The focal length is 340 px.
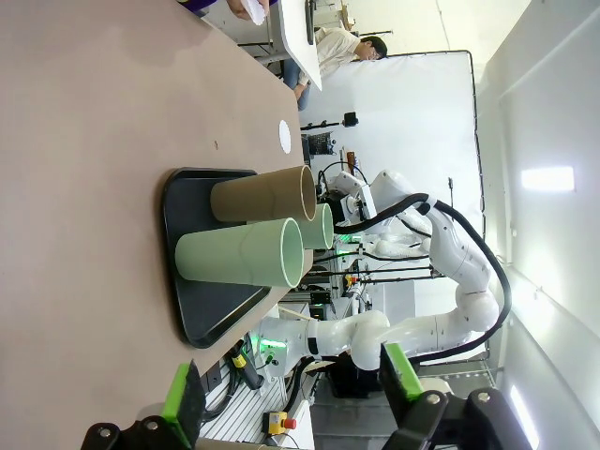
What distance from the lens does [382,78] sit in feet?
10.474

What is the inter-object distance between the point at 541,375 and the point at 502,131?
2.699 m

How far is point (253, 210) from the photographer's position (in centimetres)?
50.4

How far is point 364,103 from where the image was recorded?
129.01 inches

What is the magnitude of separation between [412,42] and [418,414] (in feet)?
13.264

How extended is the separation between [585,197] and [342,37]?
2.324 metres

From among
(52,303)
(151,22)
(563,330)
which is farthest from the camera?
(563,330)

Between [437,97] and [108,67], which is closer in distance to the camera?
[108,67]

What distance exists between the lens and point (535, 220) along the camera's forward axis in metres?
2.804

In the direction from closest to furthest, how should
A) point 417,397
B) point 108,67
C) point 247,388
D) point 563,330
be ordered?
point 417,397
point 108,67
point 247,388
point 563,330

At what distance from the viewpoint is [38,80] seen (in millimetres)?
225

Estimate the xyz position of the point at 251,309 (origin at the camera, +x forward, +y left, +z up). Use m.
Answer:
(0.661, 0.085, -0.155)

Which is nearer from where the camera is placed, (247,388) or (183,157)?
(183,157)

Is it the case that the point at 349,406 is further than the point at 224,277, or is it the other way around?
the point at 349,406

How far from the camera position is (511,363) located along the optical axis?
10.503 feet

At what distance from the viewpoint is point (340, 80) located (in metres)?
3.255

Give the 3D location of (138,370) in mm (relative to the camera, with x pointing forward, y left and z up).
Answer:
(347, 183, -163)

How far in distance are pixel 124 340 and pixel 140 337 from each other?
0.093 ft

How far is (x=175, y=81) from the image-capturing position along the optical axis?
17.89 inches

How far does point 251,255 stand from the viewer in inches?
15.25

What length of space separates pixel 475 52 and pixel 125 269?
4.163 m

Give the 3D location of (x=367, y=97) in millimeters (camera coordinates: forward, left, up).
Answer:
(3260, -744, 1387)

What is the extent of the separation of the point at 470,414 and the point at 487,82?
4.181 m
